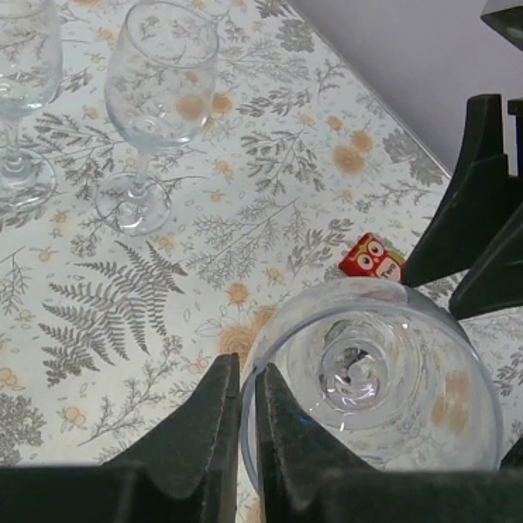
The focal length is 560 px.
Q1. I'm aiming for the small red owl block: left or right from here?
[a] left
[b] right
A1. b

Q2. Measured only along the gripper's pointing direction, how far away from the fingertips is the small red owl block?
[a] 316 mm
[b] 614 mm
[c] 162 mm
[d] 84 mm
A2. a

